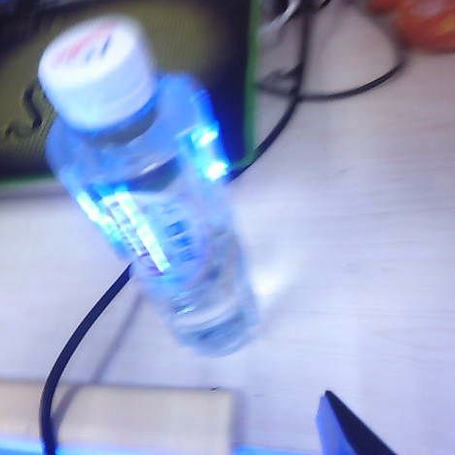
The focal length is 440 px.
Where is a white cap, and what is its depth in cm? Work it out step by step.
Location: (95, 69)
Endpoints: (48, 98), (148, 48)
Apparent span = sqrt((148 - 48)^2 + (98 - 48)^2) = 112 px
Physical span ≈ 3.3 cm
Depth = focal length * physical span / apparent span = 440 * 3.3 / 112 = 13.0 cm
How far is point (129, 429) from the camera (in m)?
0.229
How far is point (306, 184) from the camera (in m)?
0.311
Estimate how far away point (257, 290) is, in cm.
26.9
